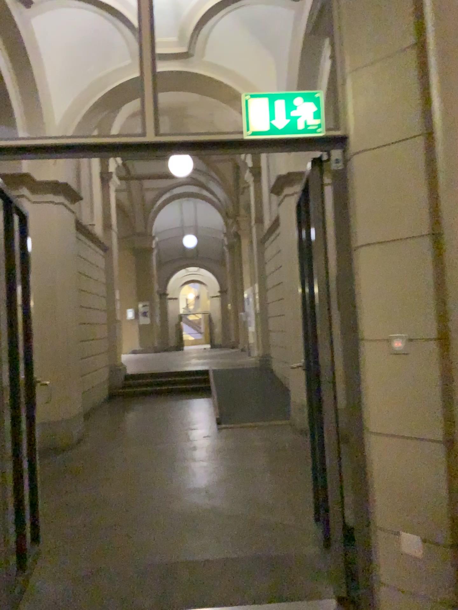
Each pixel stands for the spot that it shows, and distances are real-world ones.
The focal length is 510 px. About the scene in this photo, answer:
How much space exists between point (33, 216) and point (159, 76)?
1.75 m

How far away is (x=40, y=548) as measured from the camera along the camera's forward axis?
3.03m

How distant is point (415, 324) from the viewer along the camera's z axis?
2.02m

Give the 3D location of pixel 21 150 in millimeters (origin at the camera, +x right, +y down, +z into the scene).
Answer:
(-912, -655, 2250)

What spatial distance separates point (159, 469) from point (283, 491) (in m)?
1.26

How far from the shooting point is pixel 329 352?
2.69 metres

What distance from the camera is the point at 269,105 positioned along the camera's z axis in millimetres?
2293

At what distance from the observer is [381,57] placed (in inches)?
83.8

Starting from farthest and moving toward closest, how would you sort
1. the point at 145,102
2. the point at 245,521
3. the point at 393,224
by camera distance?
the point at 245,521, the point at 145,102, the point at 393,224

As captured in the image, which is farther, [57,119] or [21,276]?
[21,276]

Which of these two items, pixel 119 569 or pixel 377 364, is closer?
pixel 377 364

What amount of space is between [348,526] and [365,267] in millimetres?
1191

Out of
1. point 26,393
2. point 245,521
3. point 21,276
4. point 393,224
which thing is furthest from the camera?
point 245,521

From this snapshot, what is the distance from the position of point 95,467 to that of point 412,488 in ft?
11.2

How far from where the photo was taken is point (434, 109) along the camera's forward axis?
1.70 metres

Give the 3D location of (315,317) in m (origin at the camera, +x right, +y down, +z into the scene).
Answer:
(0.47, 0.10, 2.77)

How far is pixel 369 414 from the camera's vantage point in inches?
86.7

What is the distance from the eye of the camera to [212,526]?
3283 millimetres

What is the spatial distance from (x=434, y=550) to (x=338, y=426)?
25.3 inches

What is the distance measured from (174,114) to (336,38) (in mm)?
827

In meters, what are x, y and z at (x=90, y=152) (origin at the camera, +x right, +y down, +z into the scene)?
(-0.62, -0.66, 2.30)

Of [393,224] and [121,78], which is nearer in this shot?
[393,224]

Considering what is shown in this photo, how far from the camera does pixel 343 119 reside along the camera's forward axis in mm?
2283
